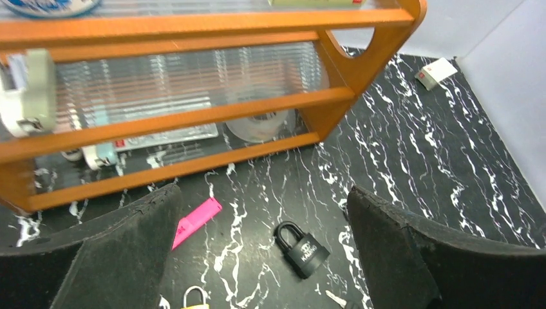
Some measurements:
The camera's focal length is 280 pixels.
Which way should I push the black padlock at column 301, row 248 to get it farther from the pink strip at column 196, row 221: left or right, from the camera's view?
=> right
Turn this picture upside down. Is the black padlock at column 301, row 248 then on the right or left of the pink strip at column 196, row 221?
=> left
